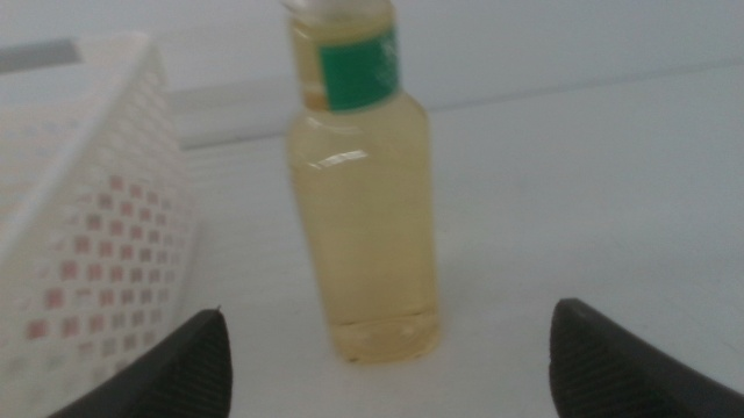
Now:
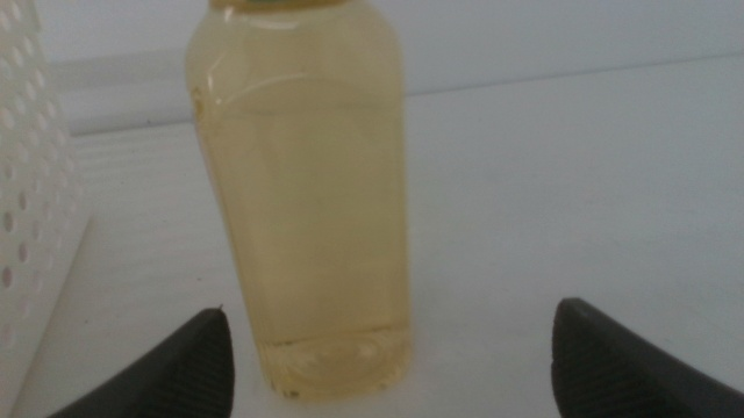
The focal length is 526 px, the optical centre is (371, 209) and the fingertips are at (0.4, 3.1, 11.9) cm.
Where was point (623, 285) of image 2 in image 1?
[616, 283]
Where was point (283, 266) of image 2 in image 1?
[346, 266]
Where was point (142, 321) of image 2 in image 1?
[244, 305]
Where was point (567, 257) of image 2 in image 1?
[575, 258]
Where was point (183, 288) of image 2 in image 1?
[272, 280]
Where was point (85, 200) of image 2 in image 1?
[194, 207]
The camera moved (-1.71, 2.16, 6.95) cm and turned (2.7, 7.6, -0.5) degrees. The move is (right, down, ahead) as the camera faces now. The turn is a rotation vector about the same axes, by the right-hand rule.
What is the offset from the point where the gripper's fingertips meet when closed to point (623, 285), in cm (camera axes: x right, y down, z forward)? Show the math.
Same point in image 1: (616, 283)
Lens distortion: small
Without the rotation = (616, 283) rotated by (-2.7, -7.6, 0.5) degrees = (536, 306)
Parallax in x = 536 - 623 = -87 px
Pixels from centre = 536 - 371 = 165 px
Depth = (focal length * move right - pixels from centre * move ahead) / parallax = (526 * (-1.71) - 165 * 6.95) / (-87) = (-899.46 - 1146.75) / (-87) = -2046.21 / (-87) = 23.5 cm
Right of the camera = (x - centre x) * depth / focal length = (623 - 371) * 23.5 / 526 = 11.3 cm
Down from the camera = (y - centre y) * depth / focal length = (285 - 209) * 23.5 / 526 = 3.4 cm
Offset = (right, down, depth) - fingertips = (11.3, 3.4, 23.5) - (0.4, 3.1, 11.9) = (10.9, 0.3, 11.6) cm
Would the fingertips close on that exact spot? no
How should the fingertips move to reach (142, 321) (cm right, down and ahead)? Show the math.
Same point in image 1: (244, 305)
Lens distortion: small
Without the rotation = (244, 305) rotated by (-2.7, -7.6, 0.5) degrees = (165, 334)
Parallax in x = 165 - 142 = 23 px
Pixels from centre = 165 - 371 = -206 px
Depth = (focal length * move right - pixels from centre * move ahead) / parallax = (526 * (-1.71) - (-206) * 6.95) / 23 = (-899.46 - (-1431.7)) / 23 = 532.24 / 23 = 23.1 cm
Right of the camera = (x - centre x) * depth / focal length = (142 - 371) * 23.1 / 526 = -10.1 cm
Down from the camera = (y - centre y) * depth / focal length = (321 - 209) * 23.1 / 526 = 4.9 cm
Offset = (right, down, depth) - fingertips = (-10.1, 4.9, 23.1) - (0.4, 3.1, 11.9) = (-10.5, 1.8, 11.2) cm
Would the fingertips close on that exact spot? no
